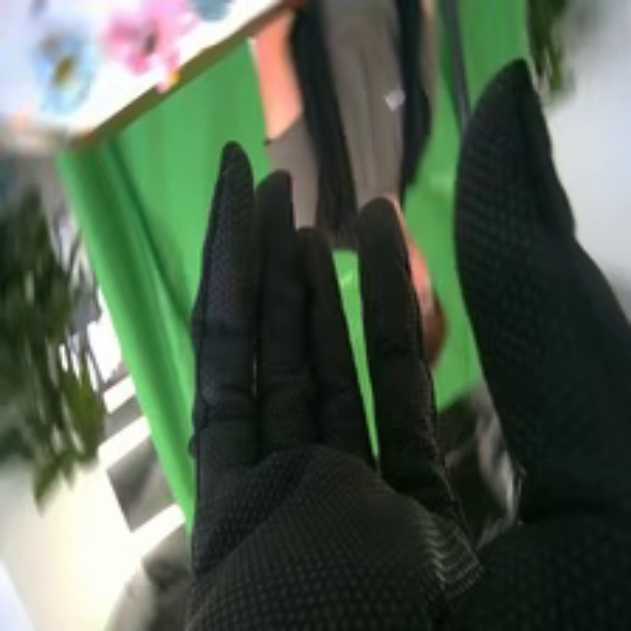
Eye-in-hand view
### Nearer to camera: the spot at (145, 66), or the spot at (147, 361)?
spot at (145, 66)

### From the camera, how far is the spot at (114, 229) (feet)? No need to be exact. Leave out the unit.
4

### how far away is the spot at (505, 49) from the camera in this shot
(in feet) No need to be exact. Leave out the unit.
5

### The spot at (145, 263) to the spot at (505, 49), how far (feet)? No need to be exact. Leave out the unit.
6

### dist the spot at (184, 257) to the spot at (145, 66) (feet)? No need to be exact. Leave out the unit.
4

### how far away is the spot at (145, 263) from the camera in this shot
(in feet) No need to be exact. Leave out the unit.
4

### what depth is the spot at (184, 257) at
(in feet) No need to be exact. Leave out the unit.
4

